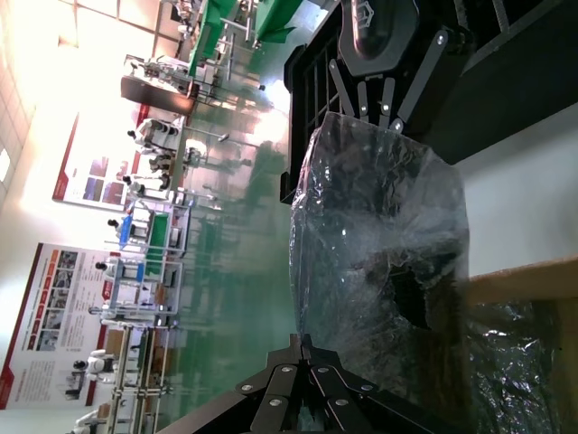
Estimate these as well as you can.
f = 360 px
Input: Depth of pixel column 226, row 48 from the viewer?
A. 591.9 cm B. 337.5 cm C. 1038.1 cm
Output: A
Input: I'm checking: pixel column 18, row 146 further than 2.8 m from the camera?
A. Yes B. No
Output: A
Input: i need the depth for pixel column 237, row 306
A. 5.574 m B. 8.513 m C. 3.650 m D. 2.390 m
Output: C
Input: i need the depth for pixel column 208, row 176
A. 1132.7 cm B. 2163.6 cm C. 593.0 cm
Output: C
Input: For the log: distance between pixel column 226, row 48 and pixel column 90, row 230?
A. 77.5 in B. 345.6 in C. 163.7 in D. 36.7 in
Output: C
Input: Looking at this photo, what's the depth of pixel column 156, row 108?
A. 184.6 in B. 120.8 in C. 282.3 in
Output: C
